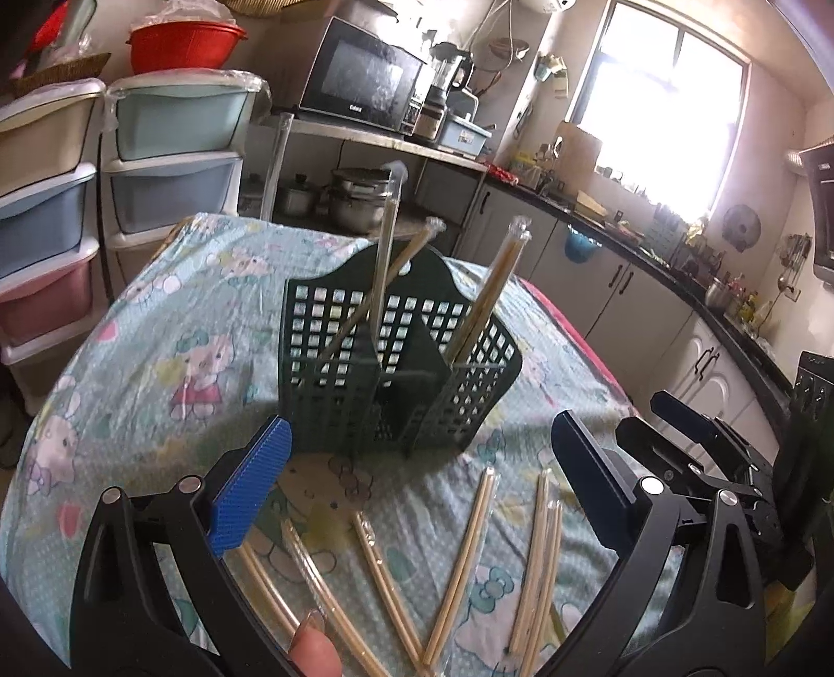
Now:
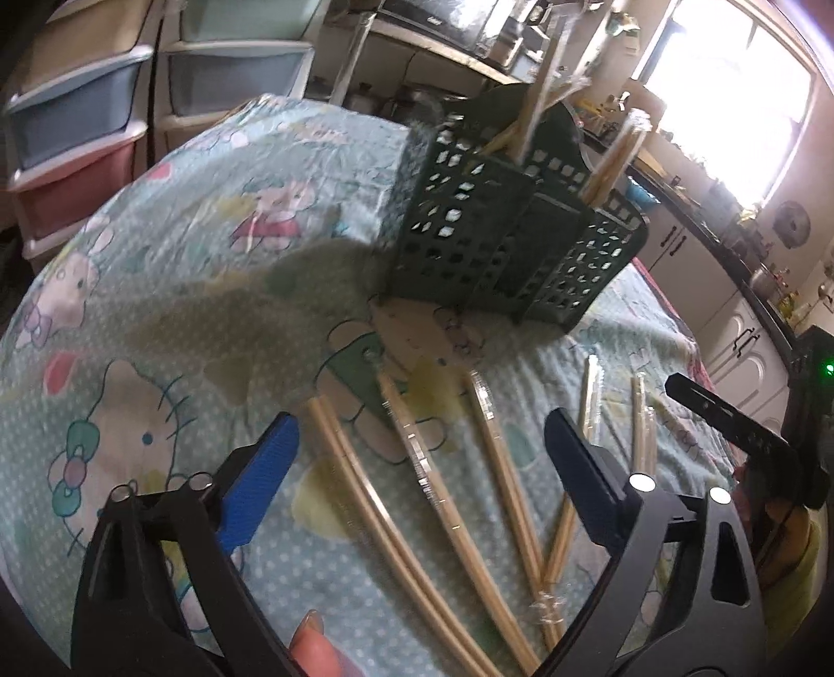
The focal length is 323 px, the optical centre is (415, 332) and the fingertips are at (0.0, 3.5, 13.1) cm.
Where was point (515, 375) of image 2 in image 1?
[400, 506]
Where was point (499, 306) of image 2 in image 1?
[386, 447]
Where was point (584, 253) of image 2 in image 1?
[456, 396]
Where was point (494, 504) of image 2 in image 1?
[376, 609]
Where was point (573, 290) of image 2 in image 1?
[454, 422]
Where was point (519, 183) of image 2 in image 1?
[363, 371]
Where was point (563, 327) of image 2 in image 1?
[459, 446]
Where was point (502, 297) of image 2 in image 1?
[386, 441]
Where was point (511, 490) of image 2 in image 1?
[390, 599]
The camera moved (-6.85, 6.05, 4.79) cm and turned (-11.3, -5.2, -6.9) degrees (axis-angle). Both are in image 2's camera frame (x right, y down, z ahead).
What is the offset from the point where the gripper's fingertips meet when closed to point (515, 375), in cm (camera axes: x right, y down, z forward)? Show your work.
Match in image 1: (400, 506)
Lens distortion: too large to triangulate
Estimated depth ≈ 20.0 cm
Right of the camera ≈ 6.5 cm
Down from the camera ≈ 2.8 cm
From the fingertips = (right, down, depth) - fingertips = (6.5, 2.8, 20.0) - (0.0, 3.5, 13.1) = (6.5, -0.7, 6.9) cm
Between the fingers? no
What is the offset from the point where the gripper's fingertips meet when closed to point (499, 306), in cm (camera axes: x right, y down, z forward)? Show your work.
Match in image 1: (386, 447)
Lens distortion: small
With the camera's turn undone = (386, 447) rotated by (11.3, 5.2, 6.9) degrees = (407, 376)
Shift in x = 407 - 499 = -92 px
Pixels from centre = 407 - 415 = -8 px
Depth = (focal length * move right - pixels from centre * move ahead) / shift = (323 * (-6.85) - (-8) * 4.79) / (-92) = (-2212.55 - (-38.32)) / (-92) = -2174.23 / (-92) = 23.6 cm
Right of the camera = (x - centre x) * depth / focal length = (499 - 415) * 23.6 / 323 = 6.1 cm
Down from the camera = (y - centre y) * depth / focal length = (306 - 332) * 23.6 / 323 = -1.9 cm
From the fingertips = (right, down, depth) - fingertips = (6.1, -1.9, 23.6) - (0.0, 3.5, 13.1) = (6.1, -5.4, 10.5) cm
Between the fingers? no
